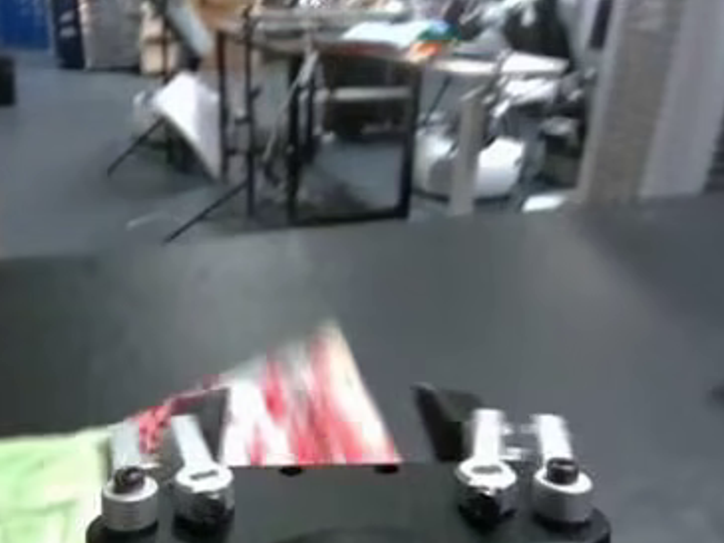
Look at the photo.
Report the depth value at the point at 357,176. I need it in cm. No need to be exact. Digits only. 342
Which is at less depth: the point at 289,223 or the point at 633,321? point at 633,321
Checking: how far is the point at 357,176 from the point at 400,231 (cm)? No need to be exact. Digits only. 278
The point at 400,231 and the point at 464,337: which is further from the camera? point at 400,231
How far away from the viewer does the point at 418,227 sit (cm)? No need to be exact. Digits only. 70
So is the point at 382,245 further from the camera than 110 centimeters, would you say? No.
